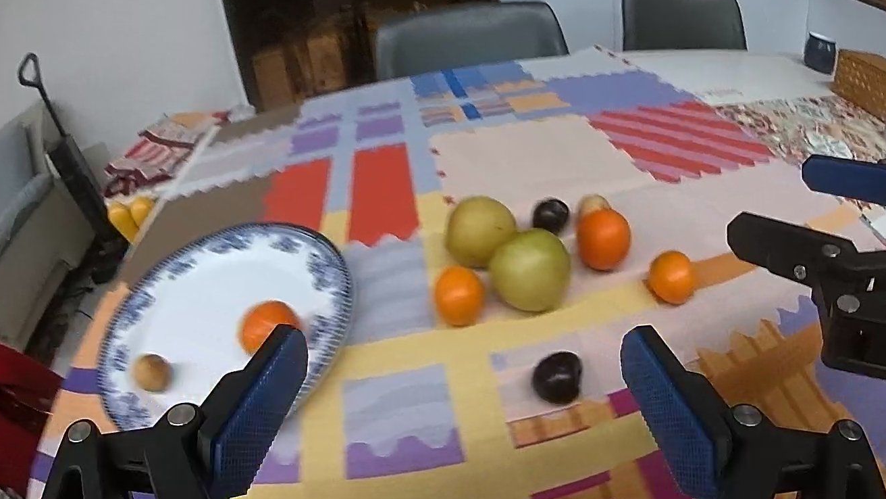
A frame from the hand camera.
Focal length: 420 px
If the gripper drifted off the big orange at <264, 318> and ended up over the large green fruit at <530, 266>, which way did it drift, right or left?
right
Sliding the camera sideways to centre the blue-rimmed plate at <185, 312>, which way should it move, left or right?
left
